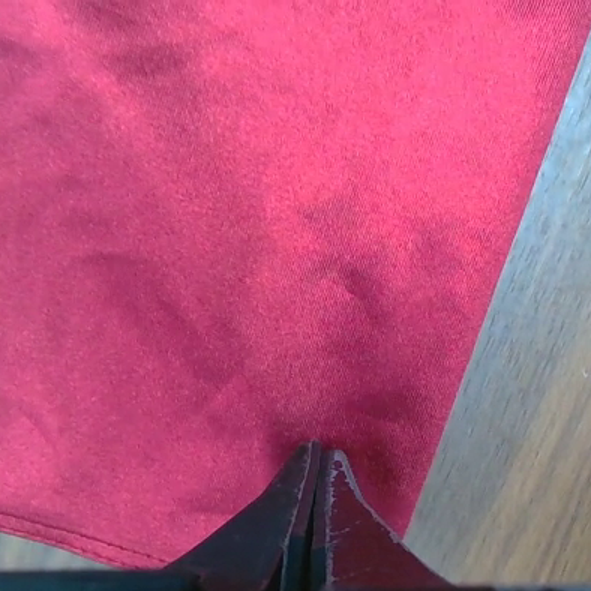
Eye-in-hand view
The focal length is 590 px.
1. Sighting down the gripper, is the red napkin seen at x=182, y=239 within 1 inch of that line?
No
2. Advance the TCP 3 inches along its approach direction: would it remain short of the red napkin?
No
